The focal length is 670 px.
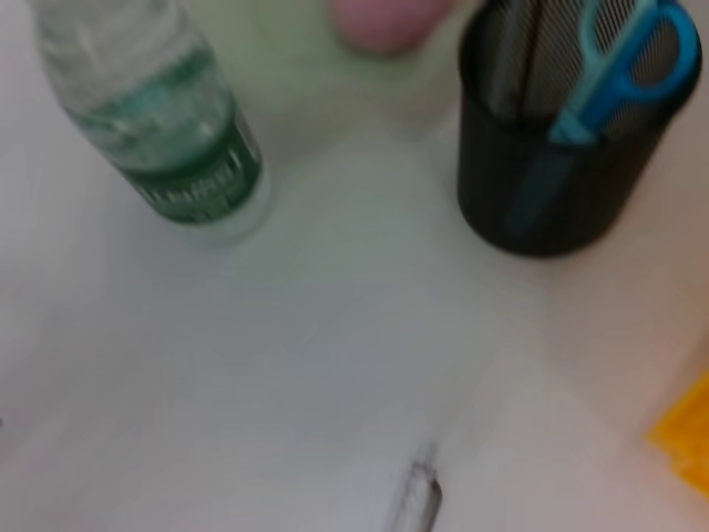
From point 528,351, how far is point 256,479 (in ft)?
0.428

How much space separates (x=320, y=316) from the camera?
31.5cm

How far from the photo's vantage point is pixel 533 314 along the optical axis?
0.303 meters

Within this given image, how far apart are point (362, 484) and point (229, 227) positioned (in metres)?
0.132

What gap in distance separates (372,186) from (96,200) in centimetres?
14.6

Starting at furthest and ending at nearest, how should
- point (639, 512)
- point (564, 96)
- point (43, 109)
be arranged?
point (43, 109) > point (564, 96) > point (639, 512)

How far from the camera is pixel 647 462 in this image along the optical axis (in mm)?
273

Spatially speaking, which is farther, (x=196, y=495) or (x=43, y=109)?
(x=43, y=109)

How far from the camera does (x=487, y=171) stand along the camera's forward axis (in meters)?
0.261

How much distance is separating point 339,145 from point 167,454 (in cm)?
17.3

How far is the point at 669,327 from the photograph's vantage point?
29.3cm

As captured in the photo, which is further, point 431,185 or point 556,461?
point 431,185

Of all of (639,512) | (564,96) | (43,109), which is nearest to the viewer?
(639,512)

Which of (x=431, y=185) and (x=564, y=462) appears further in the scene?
(x=431, y=185)

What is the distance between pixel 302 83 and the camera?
367 millimetres

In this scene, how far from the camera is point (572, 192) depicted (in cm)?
25.3

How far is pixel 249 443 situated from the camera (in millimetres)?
295

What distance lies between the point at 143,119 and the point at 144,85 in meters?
0.013

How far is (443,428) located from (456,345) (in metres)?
0.037

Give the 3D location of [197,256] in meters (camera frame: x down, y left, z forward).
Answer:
(-0.005, 0.082, 0.335)

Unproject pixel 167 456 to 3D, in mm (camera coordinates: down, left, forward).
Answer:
(83, 85, 297)

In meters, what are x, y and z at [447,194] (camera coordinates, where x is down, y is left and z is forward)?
(-0.036, -0.042, 0.332)

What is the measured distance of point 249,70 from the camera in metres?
0.376
